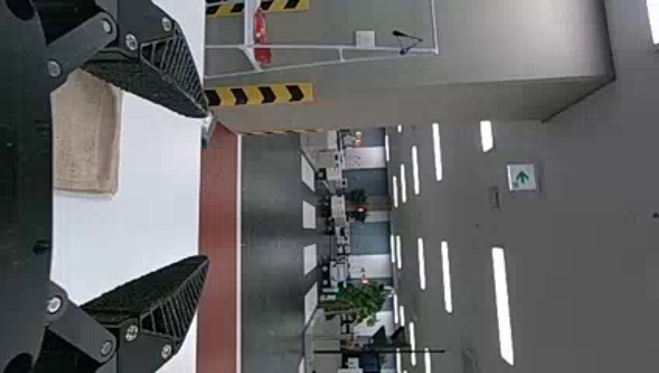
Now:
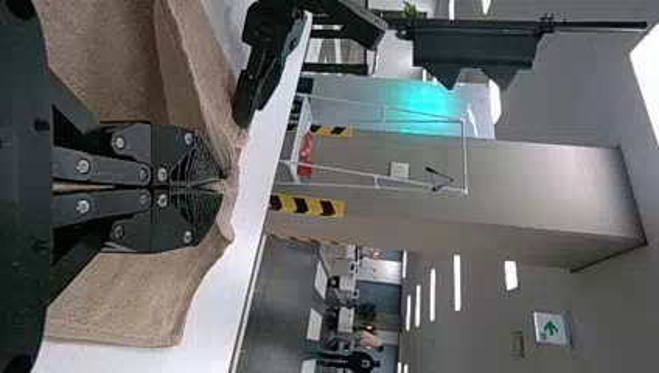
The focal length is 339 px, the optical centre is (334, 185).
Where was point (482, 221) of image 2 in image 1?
[455, 81]
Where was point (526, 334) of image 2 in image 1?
[500, 188]
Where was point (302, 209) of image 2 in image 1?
[269, 98]
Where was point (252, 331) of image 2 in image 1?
[248, 227]
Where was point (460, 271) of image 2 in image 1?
[440, 143]
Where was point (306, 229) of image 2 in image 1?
[279, 119]
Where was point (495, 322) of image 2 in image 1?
[473, 183]
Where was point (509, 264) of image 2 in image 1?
[484, 126]
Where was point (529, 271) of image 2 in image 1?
[503, 129]
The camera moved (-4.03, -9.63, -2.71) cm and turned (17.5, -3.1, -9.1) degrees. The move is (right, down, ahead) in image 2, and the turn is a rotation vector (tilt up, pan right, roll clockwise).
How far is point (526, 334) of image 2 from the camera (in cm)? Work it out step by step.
Match in image 1: (500, 188)
Lens distortion: small
Without the rotation = (500, 188) rotated by (-17.5, 3.1, 9.1) degrees = (524, 328)
Parallax in y = 328 - 334 = -6 px, too small to triangulate
Estimated depth: about 345.3 cm
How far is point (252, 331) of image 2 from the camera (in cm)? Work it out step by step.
Match in image 1: (248, 227)
Lens distortion: small
Without the rotation = (248, 227) rotated by (-17.5, 3.1, 9.1) degrees = (246, 324)
Parallax in y = 324 - 331 = -7 px, too small to triangulate
Estimated depth: about 316.4 cm
